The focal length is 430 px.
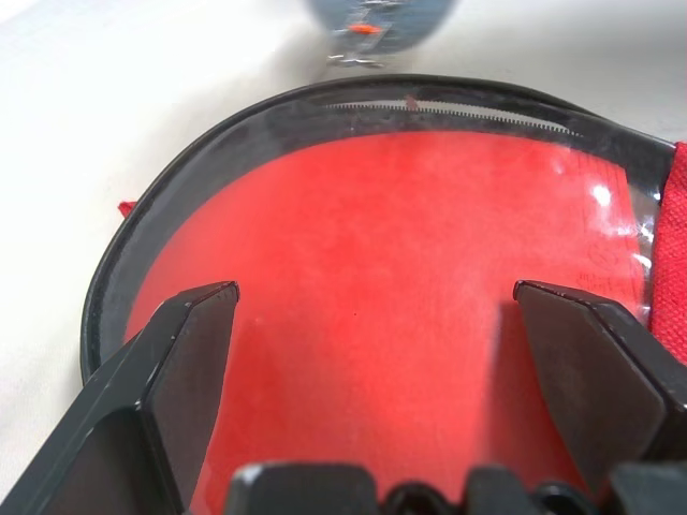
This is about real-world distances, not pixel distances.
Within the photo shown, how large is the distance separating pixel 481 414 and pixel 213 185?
111mm

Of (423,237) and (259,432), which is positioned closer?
(259,432)

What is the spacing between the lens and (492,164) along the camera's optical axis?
13.6 centimetres

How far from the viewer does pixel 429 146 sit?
14.4 centimetres

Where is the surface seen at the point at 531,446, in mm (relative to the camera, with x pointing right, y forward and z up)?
(38, 86, -38)

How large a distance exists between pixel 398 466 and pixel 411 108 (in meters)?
0.119

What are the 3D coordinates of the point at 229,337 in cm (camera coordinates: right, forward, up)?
(-2.8, 10.1, -1.9)

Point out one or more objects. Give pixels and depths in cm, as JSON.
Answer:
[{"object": "table tennis paddle", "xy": [375, 279], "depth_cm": 11.7}]

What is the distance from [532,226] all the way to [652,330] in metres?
0.039

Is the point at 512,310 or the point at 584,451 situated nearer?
the point at 584,451

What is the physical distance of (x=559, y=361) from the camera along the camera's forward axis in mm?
84

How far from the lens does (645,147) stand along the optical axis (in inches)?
5.08

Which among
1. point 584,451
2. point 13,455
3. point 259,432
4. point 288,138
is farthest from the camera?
point 288,138

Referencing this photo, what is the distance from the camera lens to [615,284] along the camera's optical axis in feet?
0.352

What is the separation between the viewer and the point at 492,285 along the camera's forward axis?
0.111 meters

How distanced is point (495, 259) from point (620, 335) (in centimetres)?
4.9

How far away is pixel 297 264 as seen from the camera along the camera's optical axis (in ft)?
0.403

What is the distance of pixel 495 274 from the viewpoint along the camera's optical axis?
113 mm
